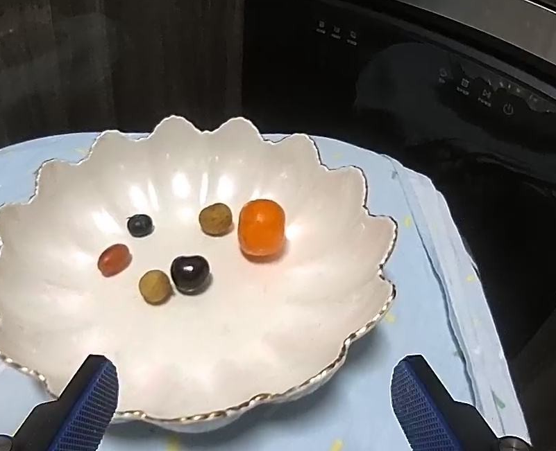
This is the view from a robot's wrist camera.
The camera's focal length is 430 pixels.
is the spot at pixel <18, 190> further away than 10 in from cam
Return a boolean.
True

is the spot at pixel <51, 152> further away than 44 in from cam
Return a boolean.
False

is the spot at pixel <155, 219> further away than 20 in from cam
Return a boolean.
False

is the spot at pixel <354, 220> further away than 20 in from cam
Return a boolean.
False

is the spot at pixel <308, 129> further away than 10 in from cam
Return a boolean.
True

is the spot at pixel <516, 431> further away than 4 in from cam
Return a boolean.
True

